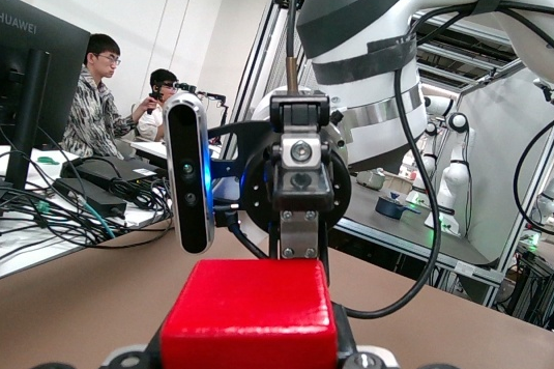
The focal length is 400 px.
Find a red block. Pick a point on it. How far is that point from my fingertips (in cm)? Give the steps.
Where the fingertips would meet: at (257, 325), depth: about 16.4 cm
Red block: at (249, 337), depth: about 10.5 cm
Forward = object depth - fingertip depth = 10.5 - 16.4 = -5.9 cm
Right of the fingertips: about 0.1 cm
Down from the fingertips: about -1.9 cm
Straight-line distance = sqrt(forward^2 + right^2 + down^2) = sqrt((-5.9)^2 + 0.1^2 + (-1.9)^2) = 6.2 cm
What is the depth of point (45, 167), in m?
1.158
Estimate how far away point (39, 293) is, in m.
0.586
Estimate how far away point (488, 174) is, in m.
2.258
